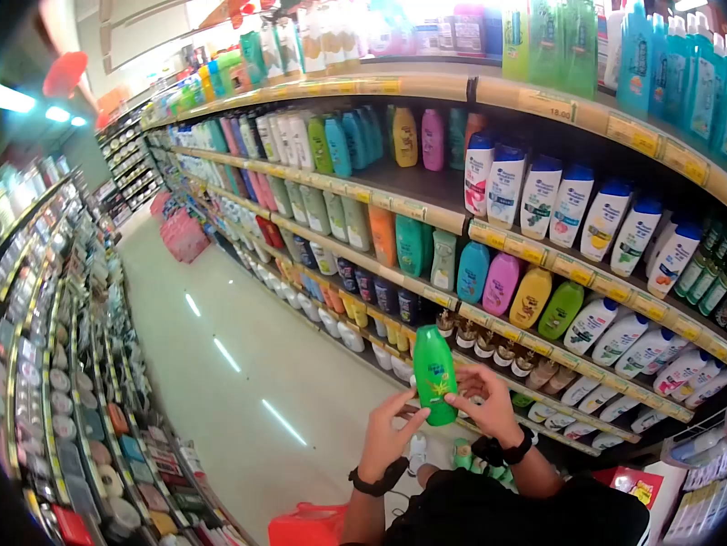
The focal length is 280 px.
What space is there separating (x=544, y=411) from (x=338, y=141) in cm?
124.4

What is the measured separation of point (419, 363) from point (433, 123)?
54.3 cm

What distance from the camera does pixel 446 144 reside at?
0.634 metres

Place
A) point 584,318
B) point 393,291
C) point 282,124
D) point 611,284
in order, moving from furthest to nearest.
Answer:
point 393,291 → point 282,124 → point 584,318 → point 611,284

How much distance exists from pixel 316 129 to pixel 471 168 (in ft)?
1.409

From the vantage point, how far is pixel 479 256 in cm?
59.9

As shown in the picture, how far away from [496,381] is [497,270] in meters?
0.297

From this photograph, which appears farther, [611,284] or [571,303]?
[571,303]

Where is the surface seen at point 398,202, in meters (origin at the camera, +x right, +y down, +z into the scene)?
(0.079, -0.159, 0.614)

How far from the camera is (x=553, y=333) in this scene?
0.563m

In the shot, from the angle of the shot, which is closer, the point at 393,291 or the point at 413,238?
the point at 413,238

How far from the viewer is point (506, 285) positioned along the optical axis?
57.8 cm

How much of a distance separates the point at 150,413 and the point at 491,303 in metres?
2.151

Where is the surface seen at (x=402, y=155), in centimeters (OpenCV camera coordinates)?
(10.1, -31.0, 69.2)

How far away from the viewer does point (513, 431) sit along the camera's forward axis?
0.331m

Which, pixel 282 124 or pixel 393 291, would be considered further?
pixel 393 291

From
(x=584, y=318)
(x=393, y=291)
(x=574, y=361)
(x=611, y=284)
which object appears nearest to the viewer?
(x=611, y=284)

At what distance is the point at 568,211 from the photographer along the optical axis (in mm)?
380

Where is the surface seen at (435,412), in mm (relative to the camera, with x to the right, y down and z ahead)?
(108, 217, 384)

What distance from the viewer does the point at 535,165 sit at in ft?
1.250

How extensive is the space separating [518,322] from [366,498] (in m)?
0.528

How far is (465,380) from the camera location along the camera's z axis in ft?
1.344

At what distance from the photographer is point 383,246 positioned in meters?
0.794
